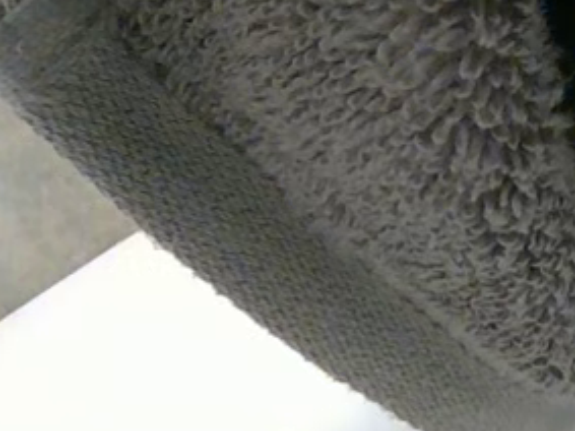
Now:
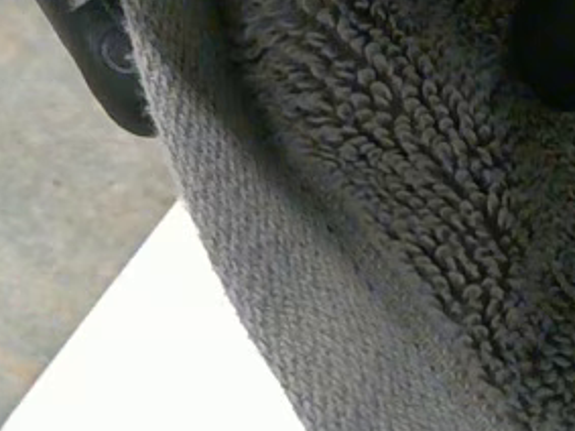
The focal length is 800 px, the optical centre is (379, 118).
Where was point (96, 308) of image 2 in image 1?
[59, 283]
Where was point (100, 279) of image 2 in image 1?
[70, 262]
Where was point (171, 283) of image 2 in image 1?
[130, 281]
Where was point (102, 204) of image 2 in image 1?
[94, 205]
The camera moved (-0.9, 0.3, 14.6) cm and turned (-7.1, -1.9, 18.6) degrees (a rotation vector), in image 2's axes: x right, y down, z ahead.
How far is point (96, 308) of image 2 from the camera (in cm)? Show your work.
In image 1: (59, 283)
Lens distortion: small
With the camera's turn undone = (59, 283) rotated by (7.1, 1.9, -18.6) degrees = (147, 267)
Shift in x = 147 - 96 = 51 px
Pixels from centre = 147 - 379 = -232 px
Depth = (focal length · move right - pixels from centre · move ahead) / shift = (800 · (-0.9) - (-232) · 14.6) / 51 = (-720 - (-3387.2)) / 51 = 2667.2 / 51 = 52.3 cm
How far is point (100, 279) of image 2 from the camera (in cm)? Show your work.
In image 1: (70, 262)
Lens distortion: small
With the camera's turn undone = (70, 262) rotated by (7.1, 1.9, -18.6) degrees = (150, 245)
Shift in x = 150 - 100 = 50 px
Pixels from centre = 150 - 379 = -229 px
Depth = (focal length · move right - pixels from centre · move ahead) / shift = (800 · (-0.9) - (-229) · 14.6) / 50 = (-720 - (-3343.4)) / 50 = 2623.4 / 50 = 52.5 cm
